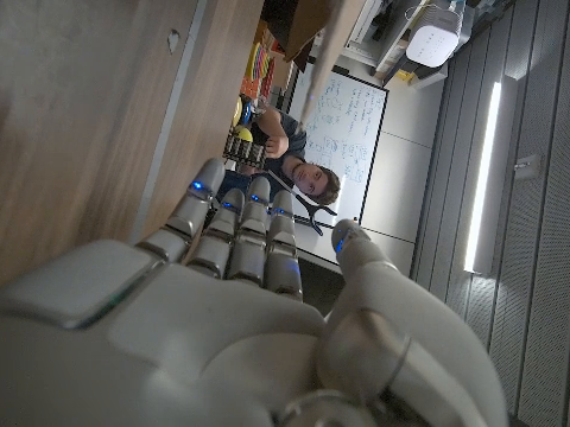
I want to know how far the surface at <84, 56> is from the camera. Answer in millimeters. Just the number. -> 140
From this vantage point, how far off is the surface at <190, 100>, in millimeters? Just the number. -> 293
Please tell me the depth of the surface at <447, 206> as seen from the camera. Answer in millimeters. Just the number. -> 2116
Work out how far the surface at <178, 21> is from the camera's viewpoint. Answer in millimeters. Just the number. -> 226
Which is closest to the camera between the surface at <196, 80> and the surface at <372, 113>? -> surface at <196, 80>
Give the depth of the surface at <308, 183> relative to the camera. Answer in millimeters. Just the number. -> 1450
How much distance lies between the surface at <372, 113> and the surface at <190, 100>, point to point, in millimeters? Just the number. -> 2183
